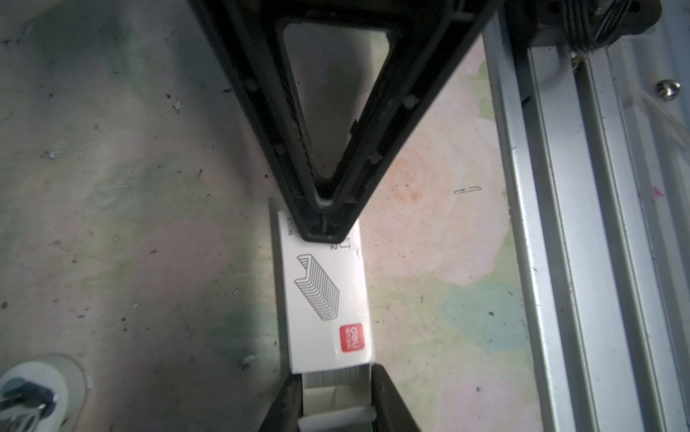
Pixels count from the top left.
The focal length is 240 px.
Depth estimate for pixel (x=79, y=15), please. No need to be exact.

0.11 meters

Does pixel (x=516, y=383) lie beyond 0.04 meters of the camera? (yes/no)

yes

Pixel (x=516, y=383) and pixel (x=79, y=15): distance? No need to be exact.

0.25 meters

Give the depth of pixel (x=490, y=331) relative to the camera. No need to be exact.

0.11 meters

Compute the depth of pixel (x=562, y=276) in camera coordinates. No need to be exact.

0.11 meters

